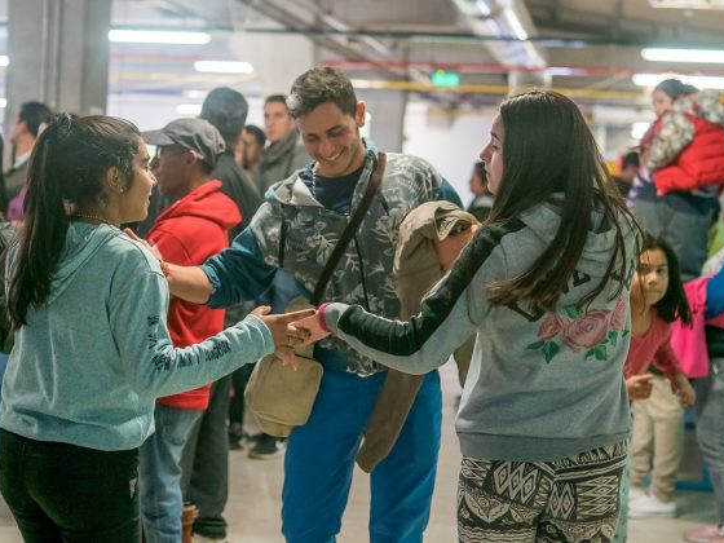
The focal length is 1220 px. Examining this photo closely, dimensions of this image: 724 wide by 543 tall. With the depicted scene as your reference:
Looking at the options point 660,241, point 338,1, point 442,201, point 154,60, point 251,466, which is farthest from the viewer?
point 338,1

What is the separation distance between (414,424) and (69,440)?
105 centimetres

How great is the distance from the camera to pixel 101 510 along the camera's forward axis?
2320 millimetres

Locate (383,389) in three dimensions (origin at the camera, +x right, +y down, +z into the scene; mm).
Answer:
(54, 299, 3088)

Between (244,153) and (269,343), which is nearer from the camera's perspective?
(269,343)

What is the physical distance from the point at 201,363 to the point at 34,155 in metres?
0.53

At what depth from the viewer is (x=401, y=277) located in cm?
296

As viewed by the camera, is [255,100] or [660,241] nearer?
[660,241]

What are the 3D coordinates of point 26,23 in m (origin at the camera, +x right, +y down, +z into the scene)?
(-2.09, -1.54, 7.51)

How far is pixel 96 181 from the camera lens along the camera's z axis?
238 cm

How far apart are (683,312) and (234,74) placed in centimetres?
925

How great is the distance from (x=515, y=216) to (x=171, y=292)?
3.58ft

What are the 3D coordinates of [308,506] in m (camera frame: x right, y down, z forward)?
(-0.14, 0.60, 3.13)

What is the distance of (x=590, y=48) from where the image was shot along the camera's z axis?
63.8ft

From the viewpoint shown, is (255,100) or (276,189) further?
(255,100)

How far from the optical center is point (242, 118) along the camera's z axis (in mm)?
5125

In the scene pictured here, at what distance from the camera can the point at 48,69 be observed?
7550 millimetres

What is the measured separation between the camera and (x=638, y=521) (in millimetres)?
5478

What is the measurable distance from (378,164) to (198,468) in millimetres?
1884

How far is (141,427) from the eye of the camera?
2395 mm

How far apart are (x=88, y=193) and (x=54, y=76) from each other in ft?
17.9

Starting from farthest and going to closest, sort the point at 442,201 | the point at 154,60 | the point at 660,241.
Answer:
the point at 154,60 > the point at 660,241 > the point at 442,201

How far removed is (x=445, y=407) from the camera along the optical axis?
842cm
